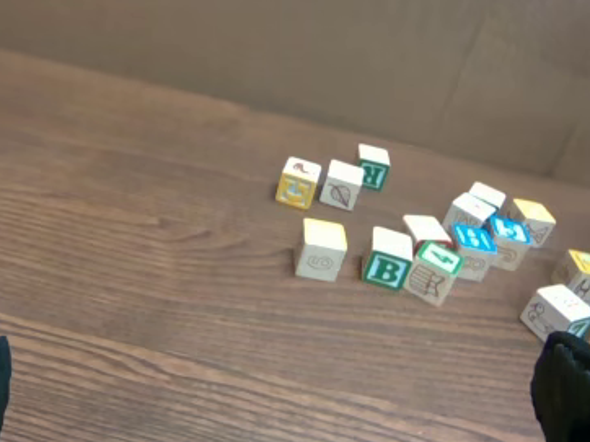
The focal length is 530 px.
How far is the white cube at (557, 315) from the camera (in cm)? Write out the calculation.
Physical size ≈ 4.0 cm
Edges: (539, 338), (575, 294)
Size in the image = √((575 - 539)² + (338 - 294)²) = 57 px
Distance = focal length · physical size / size in the image = 530 · 4.0 / 57 = 37.2 cm
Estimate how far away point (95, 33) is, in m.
0.644
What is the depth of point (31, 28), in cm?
65.7
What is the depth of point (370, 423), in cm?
28.7
